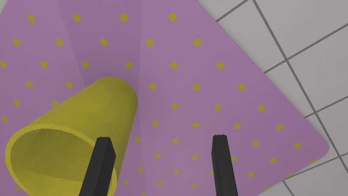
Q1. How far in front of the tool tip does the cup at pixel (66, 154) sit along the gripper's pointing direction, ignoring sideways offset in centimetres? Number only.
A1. 4.1

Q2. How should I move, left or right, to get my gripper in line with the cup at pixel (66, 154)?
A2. left

